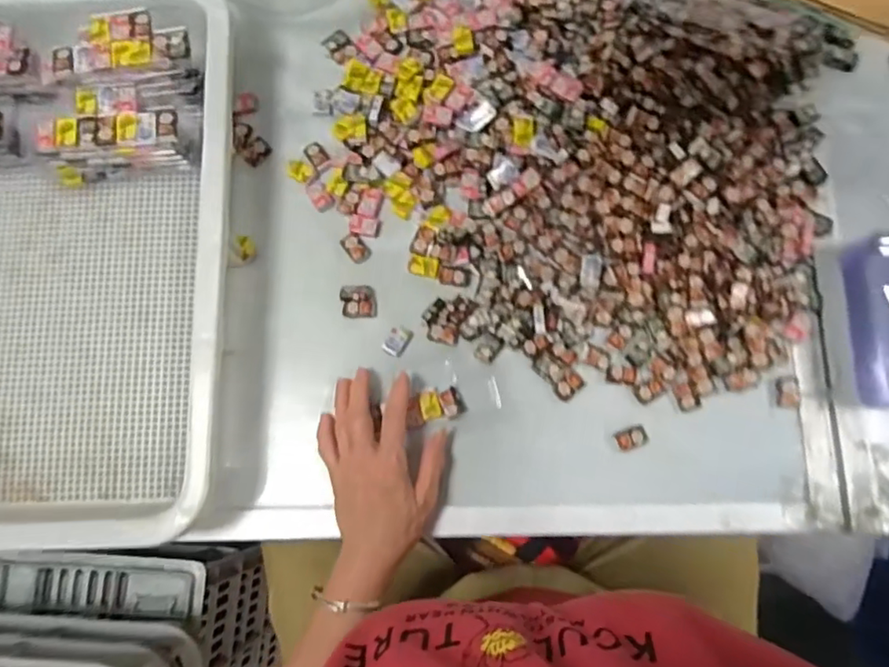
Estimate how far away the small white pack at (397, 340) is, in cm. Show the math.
Opposite edges: (406, 328), (389, 355)
True span: about 2.8 cm
Span in the image = sqrt((406 - 389)^2 + (355 - 328)^2) = 32 px
Focal length: about 600 px
Depth = focal length * true span / span in the image = 600 * 2.8 / 32 = 52.5 cm
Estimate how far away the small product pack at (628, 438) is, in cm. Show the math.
Opposite edges: (615, 444), (646, 432)
True span: about 2.8 cm
Span in the image = sqrt((646 - 615)^2 + (444 - 432)^2) = 33 px
Depth = focal length * true span / span in the image = 600 * 2.8 / 33 = 50.9 cm
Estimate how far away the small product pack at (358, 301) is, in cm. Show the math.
Opposite edges: (340, 301), (377, 301)
True span: about 3.3 cm
Span in the image = 377 - 340 = 37 px
Depth = focal length * true span / span in the image = 600 * 3.3 / 37 = 53.5 cm
